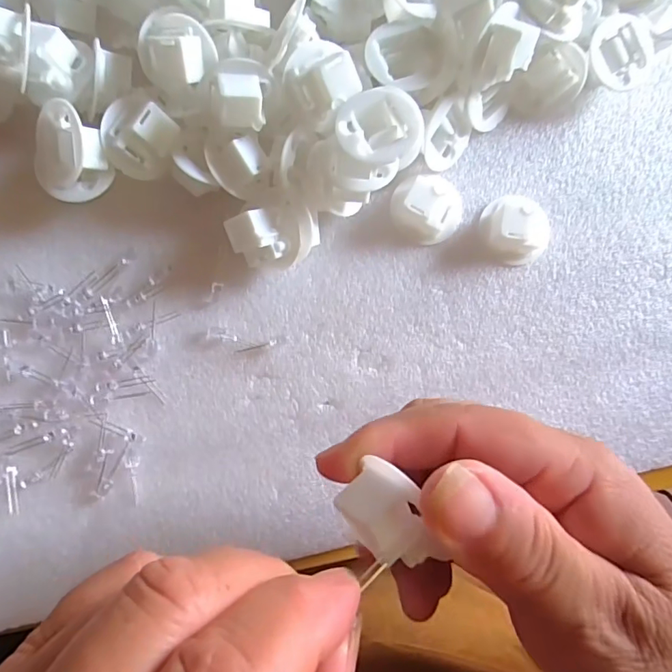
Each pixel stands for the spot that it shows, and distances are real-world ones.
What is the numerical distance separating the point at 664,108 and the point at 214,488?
0.936ft

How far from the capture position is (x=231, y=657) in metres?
0.080

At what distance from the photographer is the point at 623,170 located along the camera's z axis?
0.793 feet

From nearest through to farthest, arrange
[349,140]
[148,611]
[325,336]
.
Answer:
[148,611] → [349,140] → [325,336]

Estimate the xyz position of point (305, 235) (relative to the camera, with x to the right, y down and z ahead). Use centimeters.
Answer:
(-1.3, -4.3, 20.8)

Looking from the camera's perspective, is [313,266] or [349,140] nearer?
[349,140]

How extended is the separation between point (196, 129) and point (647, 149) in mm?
217

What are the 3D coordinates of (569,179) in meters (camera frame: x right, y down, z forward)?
(0.113, -0.076, 0.239)

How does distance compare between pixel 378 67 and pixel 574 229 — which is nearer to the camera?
pixel 378 67

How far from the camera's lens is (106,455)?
0.213m

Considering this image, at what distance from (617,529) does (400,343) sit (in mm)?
122

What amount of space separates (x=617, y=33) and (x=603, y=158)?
5.5cm

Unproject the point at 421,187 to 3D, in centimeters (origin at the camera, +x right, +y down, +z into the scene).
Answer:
(3.8, -6.6, 21.9)

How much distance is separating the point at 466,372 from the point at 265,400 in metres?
0.093

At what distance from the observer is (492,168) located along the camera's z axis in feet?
0.780

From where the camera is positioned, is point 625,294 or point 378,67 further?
point 625,294

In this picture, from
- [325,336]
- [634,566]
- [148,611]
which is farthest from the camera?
[325,336]

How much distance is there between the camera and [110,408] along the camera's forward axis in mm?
217

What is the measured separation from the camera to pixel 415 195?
0.717ft

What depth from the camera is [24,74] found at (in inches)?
7.74

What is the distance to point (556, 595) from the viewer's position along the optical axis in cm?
11.3

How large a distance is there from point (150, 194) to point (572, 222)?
19.7cm

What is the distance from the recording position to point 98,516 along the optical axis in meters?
0.214
